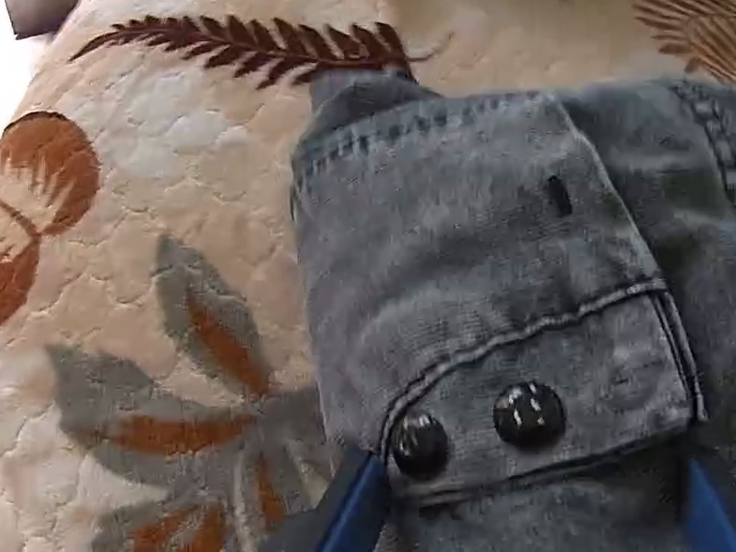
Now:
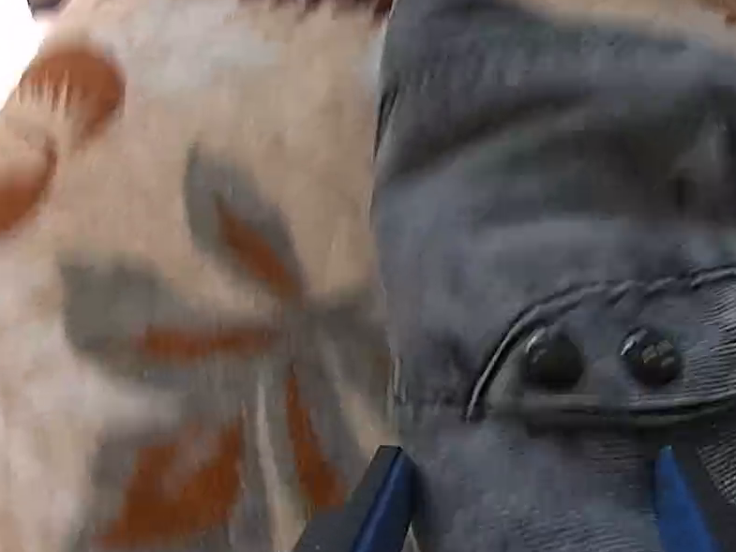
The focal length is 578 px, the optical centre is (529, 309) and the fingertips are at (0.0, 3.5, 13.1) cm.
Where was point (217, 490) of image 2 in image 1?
out of view
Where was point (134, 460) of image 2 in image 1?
[128, 541]
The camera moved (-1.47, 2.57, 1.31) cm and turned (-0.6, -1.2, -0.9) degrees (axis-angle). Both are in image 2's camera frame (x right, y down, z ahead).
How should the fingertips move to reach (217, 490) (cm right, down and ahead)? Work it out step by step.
Same point in image 1: out of view, so can't triangulate
Depth ≈ 13.1 cm
Right of the camera ≈ -8.2 cm
Down from the camera ≈ 4.8 cm
From the fingertips = (right, down, depth) − fingertips = (-8.2, 4.8, 13.1) − (0.0, 3.5, 13.1) = (-8.2, 1.3, 0.0) cm
Would the fingertips close on that exact spot? no
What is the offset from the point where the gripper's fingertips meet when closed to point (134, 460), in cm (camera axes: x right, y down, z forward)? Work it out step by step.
Same point in image 1: (128, 541)
Lens distortion: too large to triangulate
Depth ≈ 12.8 cm
Right of the camera ≈ -10.9 cm
Down from the camera ≈ 4.2 cm
From the fingertips = (right, down, depth) − fingertips = (-10.9, 4.2, 12.8) − (0.0, 3.5, 13.1) = (-10.9, 0.7, -0.3) cm
Would the fingertips close on that exact spot? no
